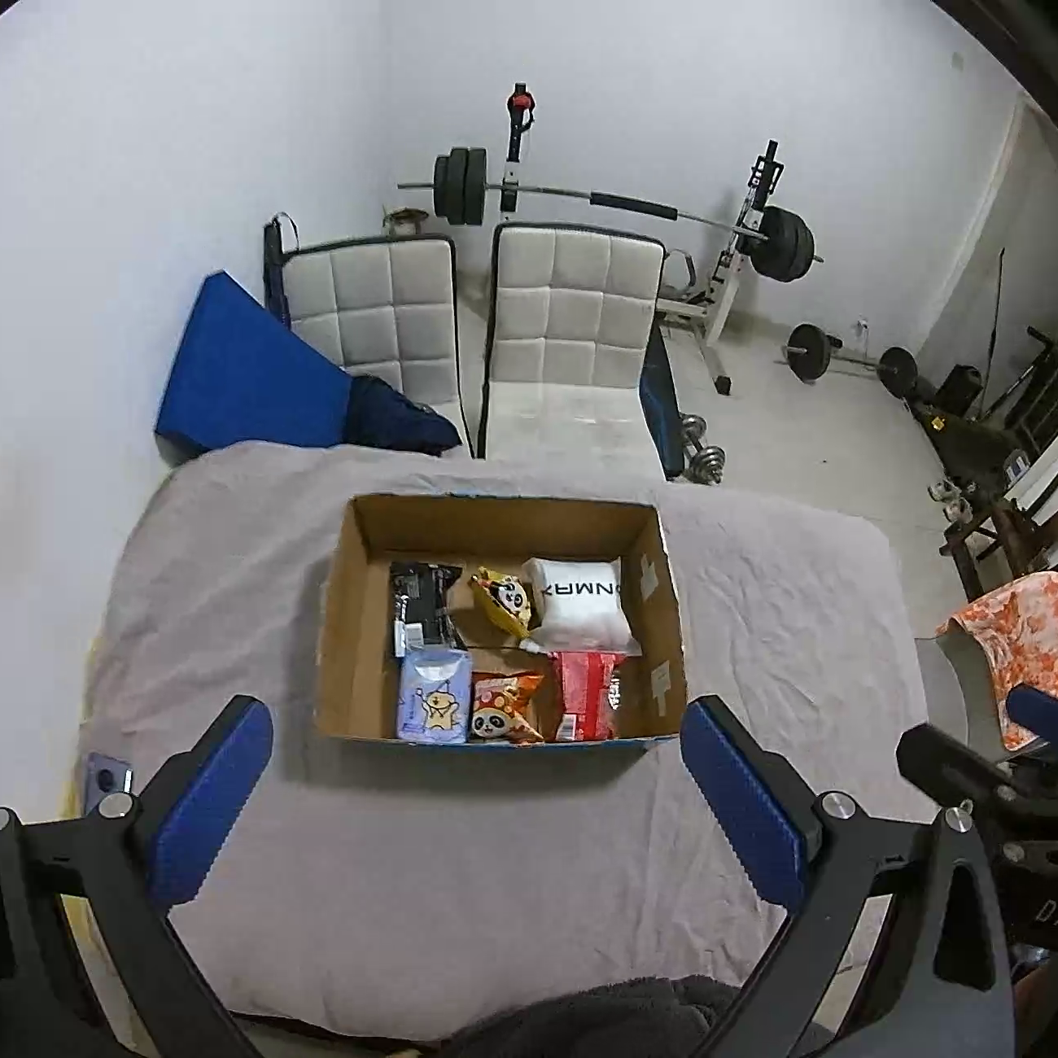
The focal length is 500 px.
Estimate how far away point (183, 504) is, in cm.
59.3
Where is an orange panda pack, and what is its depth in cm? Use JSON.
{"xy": [502, 708], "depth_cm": 45.7}
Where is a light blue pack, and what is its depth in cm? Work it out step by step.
Pixel: (435, 704)
Opposite edges: (431, 744), (437, 646)
Span in the image = sqrt((437 - 431)**2 + (744 - 646)**2) = 98 px
Real span ~ 9.8 cm
Distance from the camera = focal length * real span / span in the image = 500 * 9.8 / 98 = 50.0 cm
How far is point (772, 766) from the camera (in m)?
0.077
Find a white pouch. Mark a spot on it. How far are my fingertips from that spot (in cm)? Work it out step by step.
Where the fingertips would meet: pixel (476, 680), depth ~ 13.1 cm
White pouch: pixel (580, 598), depth ~ 51.2 cm
Ahead = object depth - fingertip depth = 51.2 - 13.1 = 38.1 cm
Right of the fingertips ~ 10.9 cm
Down from the fingertips ~ 1.5 cm
Straight-line distance = sqrt(ahead**2 + right**2 + down**2) = sqrt(38.1**2 + 10.9**2 + 1.5**2) = 39.7 cm
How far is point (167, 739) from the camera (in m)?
0.452
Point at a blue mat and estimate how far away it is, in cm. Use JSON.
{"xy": [242, 374], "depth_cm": 72.0}
